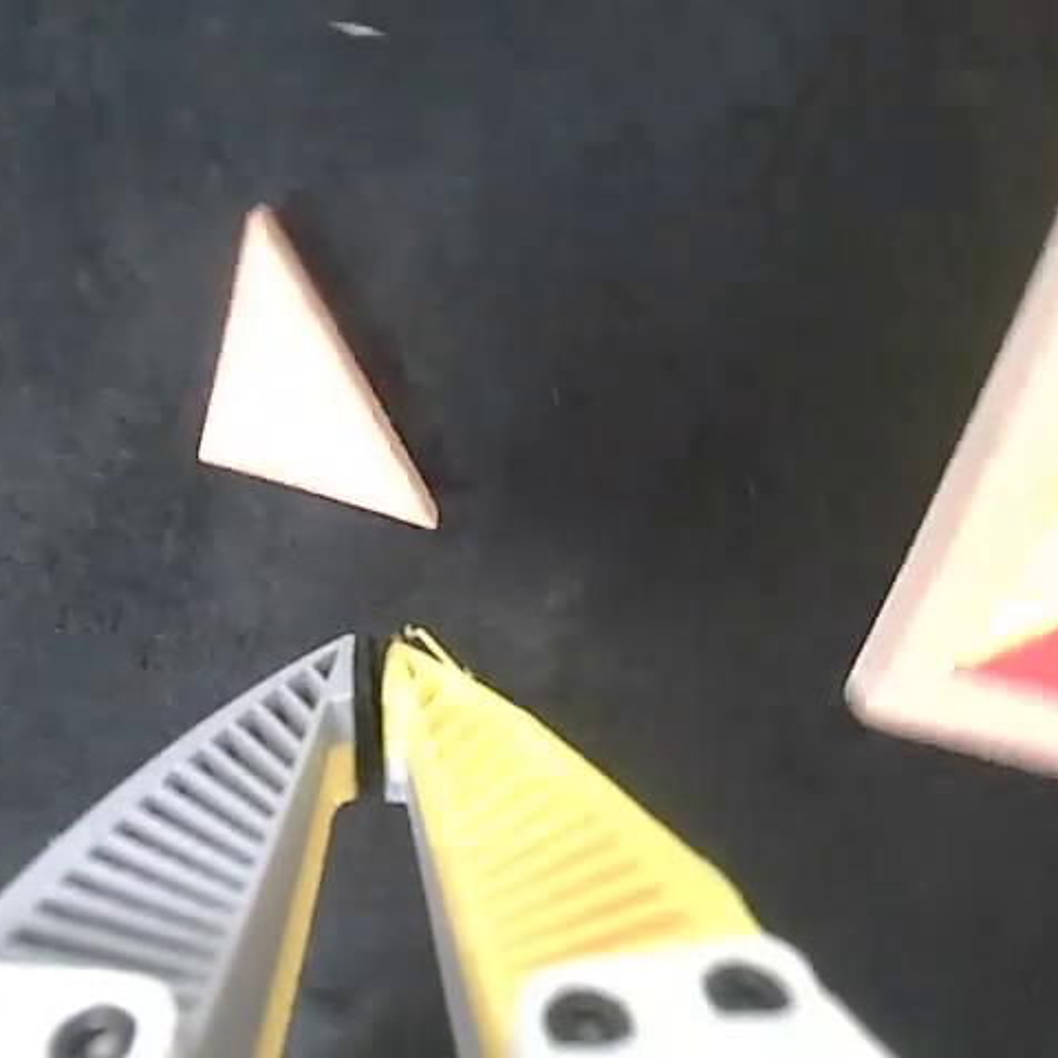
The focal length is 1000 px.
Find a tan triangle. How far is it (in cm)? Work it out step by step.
Position in the image: (300, 400)
Edges: (198, 449), (356, 361)
Size in pixels = √((356 - 198)² + (449 - 361)²) = 181 px
Real size ≈ 2.7 cm
Distance from the camera = focal length × real size / size in pixels = 1000 × 2.7 / 181 = 14.9 cm
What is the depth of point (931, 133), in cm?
12.9
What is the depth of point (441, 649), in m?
0.159
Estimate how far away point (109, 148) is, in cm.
13.0
